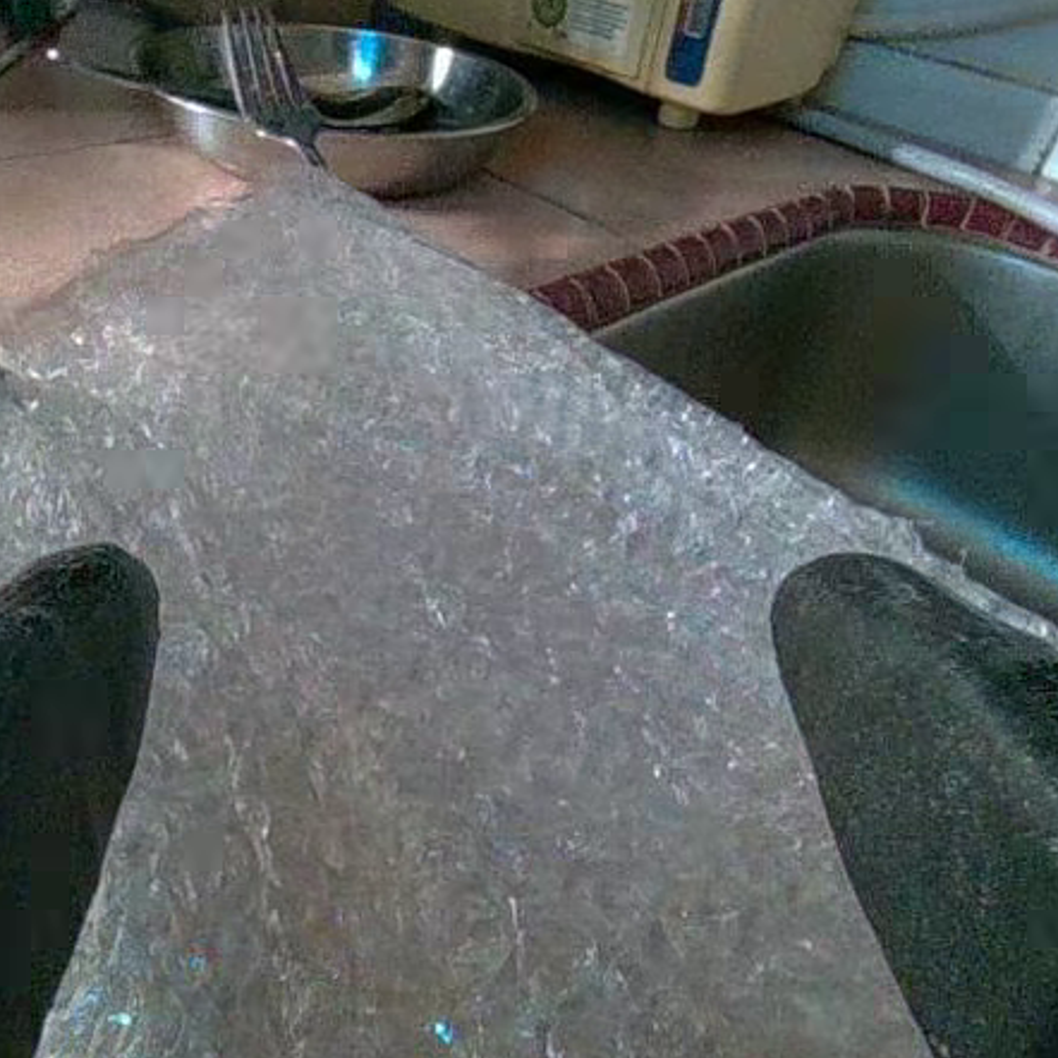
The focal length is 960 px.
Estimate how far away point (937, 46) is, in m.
0.486
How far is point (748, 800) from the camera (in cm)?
13.7
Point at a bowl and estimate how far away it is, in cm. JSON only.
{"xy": [458, 99], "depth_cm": 41.6}
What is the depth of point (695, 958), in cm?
12.1
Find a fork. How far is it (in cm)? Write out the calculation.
Pixel: (274, 99)
Endpoints: (240, 106), (299, 78)
Span in the image = √((299 - 240)² + (106 - 78)²) = 65 px
Physical span ≈ 2.4 cm
Distance = focal length · physical span / span in the image = 960 · 2.4 / 65 = 35.4 cm
